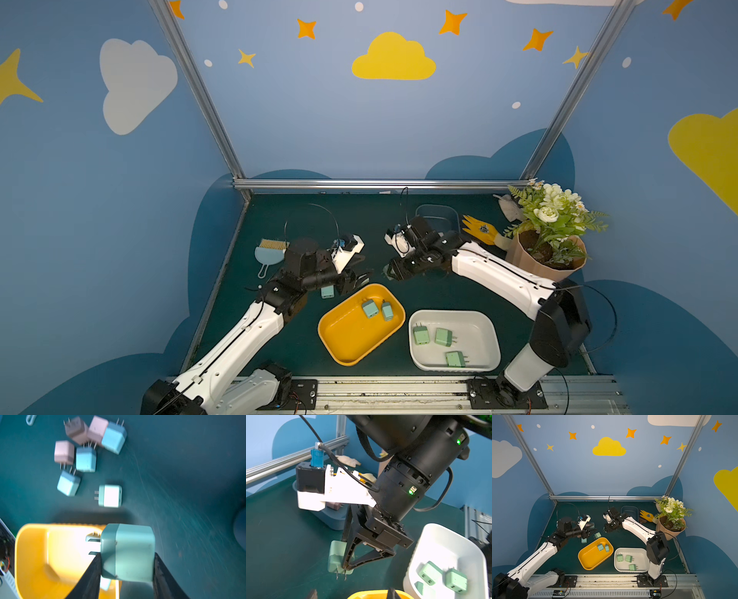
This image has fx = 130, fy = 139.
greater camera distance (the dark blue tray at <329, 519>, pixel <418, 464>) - The dark blue tray at <329, 519>.
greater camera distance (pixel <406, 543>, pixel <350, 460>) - Pixel <350, 460>.
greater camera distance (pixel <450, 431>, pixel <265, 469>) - Pixel <265, 469>.
